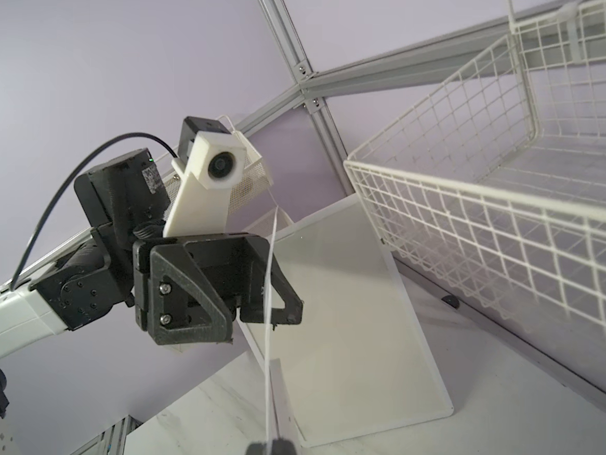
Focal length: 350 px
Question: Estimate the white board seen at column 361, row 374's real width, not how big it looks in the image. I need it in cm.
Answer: 20.1 cm.

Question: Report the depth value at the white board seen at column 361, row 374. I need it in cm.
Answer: 48.6 cm.

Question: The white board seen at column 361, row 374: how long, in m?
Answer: 0.305 m.

